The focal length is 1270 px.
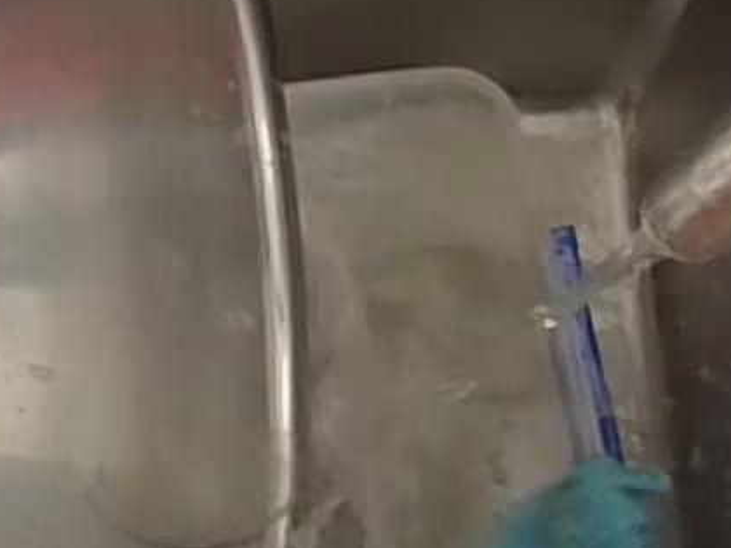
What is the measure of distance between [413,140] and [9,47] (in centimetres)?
25.1

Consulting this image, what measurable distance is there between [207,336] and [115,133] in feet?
0.372

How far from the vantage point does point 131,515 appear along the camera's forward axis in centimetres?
60.8

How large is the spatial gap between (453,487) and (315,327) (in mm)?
118

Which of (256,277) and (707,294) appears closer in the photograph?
(256,277)

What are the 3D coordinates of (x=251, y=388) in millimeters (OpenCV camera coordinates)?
(-58, 59, 649)

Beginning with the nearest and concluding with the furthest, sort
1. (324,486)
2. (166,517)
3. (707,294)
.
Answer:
(166,517)
(324,486)
(707,294)

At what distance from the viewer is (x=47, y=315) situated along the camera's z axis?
61.6 centimetres

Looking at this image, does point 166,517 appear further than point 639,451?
No

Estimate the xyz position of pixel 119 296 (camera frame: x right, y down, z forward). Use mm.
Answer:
(-122, 11, 628)

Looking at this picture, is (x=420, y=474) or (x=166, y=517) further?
(x=420, y=474)

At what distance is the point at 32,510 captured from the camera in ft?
1.964

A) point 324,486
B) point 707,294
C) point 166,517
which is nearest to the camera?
point 166,517

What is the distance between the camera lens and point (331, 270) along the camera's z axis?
0.729 m

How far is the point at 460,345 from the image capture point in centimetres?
71.9

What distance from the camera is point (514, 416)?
2.309 ft

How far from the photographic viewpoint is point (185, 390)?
63.8 cm

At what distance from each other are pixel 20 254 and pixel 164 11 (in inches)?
5.31

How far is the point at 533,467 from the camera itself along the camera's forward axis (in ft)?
2.273

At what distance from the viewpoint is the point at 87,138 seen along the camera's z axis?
605 mm

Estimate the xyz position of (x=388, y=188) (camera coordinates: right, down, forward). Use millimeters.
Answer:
(14, -49, 741)

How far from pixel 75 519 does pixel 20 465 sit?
1.47 inches

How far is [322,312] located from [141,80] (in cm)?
17.8
